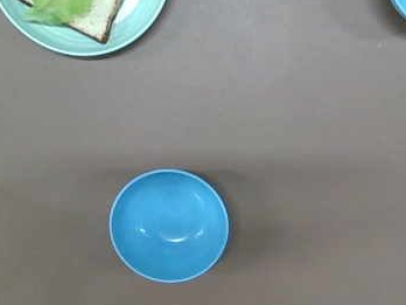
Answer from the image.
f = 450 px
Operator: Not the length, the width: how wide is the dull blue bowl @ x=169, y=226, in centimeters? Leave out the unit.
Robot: 13.6
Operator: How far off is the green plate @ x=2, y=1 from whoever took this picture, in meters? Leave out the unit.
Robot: 0.481
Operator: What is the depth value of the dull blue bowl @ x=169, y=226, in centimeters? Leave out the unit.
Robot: 55.9
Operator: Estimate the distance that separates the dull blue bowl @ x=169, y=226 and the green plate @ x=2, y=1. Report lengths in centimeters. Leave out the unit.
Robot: 31.0
